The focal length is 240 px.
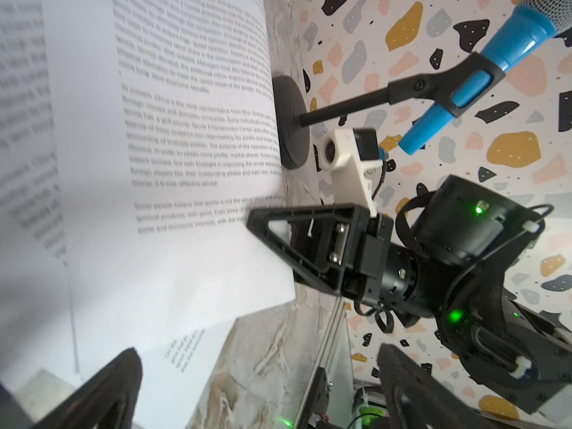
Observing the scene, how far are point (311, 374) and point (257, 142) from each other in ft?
1.129

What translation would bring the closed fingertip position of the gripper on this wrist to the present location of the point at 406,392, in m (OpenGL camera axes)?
(0.050, 0.001, 0.012)

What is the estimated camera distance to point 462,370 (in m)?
0.563

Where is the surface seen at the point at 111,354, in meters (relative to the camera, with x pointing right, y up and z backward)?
(-0.091, -0.068, -0.112)

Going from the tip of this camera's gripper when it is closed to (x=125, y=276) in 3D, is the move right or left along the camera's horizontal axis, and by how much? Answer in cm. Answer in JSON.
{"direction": "left", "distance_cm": 7.7}

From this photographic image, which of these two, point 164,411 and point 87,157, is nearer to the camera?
point 87,157

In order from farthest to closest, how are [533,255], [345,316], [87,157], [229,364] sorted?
[345,316] > [533,255] > [229,364] > [87,157]

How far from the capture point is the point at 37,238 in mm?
90

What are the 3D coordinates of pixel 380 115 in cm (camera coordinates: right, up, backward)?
(17.0, 16.8, -47.1)

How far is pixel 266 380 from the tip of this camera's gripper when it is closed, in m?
0.194

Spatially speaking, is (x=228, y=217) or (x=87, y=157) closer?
(x=87, y=157)

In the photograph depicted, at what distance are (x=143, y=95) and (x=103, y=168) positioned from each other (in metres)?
0.052

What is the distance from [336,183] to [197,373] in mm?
192

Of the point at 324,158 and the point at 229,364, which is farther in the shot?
the point at 324,158

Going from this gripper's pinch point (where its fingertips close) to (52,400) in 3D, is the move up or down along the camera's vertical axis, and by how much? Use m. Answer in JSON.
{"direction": "down", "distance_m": 0.020}

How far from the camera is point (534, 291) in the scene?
1.576 feet

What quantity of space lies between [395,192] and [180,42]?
17.64 inches

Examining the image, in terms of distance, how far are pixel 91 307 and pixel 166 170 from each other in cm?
8.2

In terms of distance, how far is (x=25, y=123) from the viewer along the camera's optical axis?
91mm

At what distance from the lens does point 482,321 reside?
205 millimetres

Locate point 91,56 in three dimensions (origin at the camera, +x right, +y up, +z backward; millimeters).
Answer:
(-101, 76, -117)

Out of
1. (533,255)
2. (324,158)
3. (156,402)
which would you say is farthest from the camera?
(533,255)

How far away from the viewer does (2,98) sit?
0.085 meters

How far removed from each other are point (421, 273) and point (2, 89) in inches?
11.14

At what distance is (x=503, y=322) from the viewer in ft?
0.662

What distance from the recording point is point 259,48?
21.7 centimetres

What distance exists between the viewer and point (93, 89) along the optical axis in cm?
11.6
